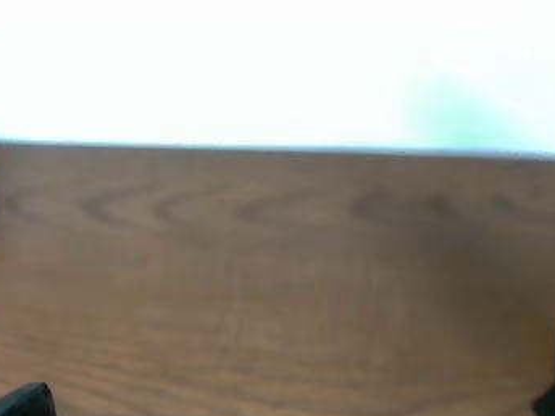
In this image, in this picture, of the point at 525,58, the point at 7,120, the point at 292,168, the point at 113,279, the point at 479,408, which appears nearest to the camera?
the point at 479,408

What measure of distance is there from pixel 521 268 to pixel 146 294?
41.3 cm

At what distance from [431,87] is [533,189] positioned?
0.18m

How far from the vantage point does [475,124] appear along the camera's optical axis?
605mm

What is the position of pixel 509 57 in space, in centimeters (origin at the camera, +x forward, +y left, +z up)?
(52.3, -23.6, 15.3)

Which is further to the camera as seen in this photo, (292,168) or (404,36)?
(292,168)

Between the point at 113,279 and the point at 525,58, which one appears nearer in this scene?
the point at 525,58

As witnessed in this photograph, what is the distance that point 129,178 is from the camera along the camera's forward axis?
693 millimetres

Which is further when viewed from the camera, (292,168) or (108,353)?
(292,168)

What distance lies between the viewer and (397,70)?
55.8 cm

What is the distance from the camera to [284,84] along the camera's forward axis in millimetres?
600

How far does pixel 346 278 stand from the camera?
1.865 ft

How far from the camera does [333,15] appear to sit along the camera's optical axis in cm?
51.9

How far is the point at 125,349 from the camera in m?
0.55

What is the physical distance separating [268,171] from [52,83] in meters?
0.28

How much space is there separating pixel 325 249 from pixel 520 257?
21.5cm

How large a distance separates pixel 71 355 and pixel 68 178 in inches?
9.91

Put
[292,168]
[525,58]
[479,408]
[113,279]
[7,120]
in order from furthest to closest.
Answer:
[7,120], [292,168], [113,279], [525,58], [479,408]

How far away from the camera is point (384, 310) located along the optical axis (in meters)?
0.54

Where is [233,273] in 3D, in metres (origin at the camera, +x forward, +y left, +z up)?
(0.590, 0.049, -0.074)

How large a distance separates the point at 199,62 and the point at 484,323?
16.33 inches

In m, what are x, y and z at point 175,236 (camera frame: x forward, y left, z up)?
(0.630, 0.120, -0.034)

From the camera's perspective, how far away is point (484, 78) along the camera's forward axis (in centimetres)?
54.8
